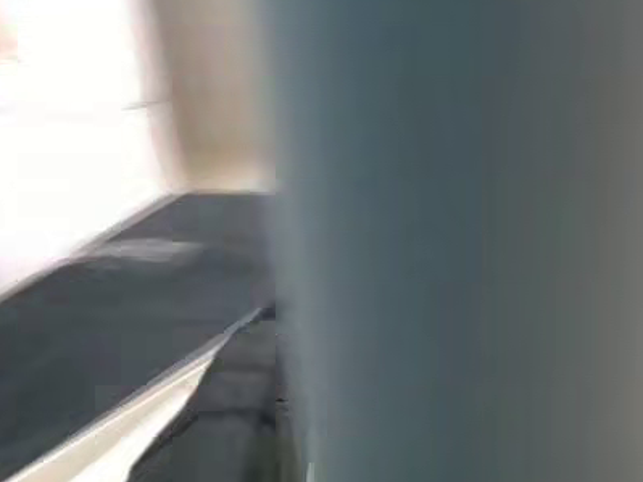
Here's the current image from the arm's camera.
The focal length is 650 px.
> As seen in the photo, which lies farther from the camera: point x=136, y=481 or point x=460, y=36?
point x=136, y=481
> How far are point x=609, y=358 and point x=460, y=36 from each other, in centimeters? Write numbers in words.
three centimetres
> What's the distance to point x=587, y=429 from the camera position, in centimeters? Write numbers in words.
five centimetres
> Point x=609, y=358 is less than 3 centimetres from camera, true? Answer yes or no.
no
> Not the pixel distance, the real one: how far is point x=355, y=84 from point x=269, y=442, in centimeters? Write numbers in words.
four centimetres
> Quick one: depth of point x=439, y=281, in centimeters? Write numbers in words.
five centimetres
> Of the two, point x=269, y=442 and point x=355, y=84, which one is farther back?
point x=269, y=442
